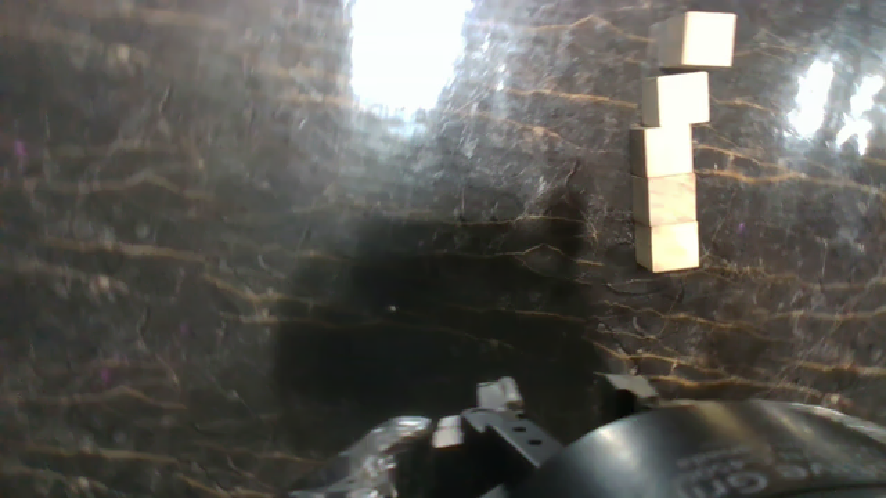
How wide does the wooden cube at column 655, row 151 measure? 1.4 inches
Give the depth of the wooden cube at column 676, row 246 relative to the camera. 15.6 inches
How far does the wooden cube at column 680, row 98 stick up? 1.2 inches
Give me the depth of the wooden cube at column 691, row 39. 14.6 inches
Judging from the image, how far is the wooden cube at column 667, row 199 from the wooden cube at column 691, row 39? 3.7 inches
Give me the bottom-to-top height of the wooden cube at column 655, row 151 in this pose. 1.2 inches
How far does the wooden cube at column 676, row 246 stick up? 1.2 inches
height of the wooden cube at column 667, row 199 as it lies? 1.2 inches
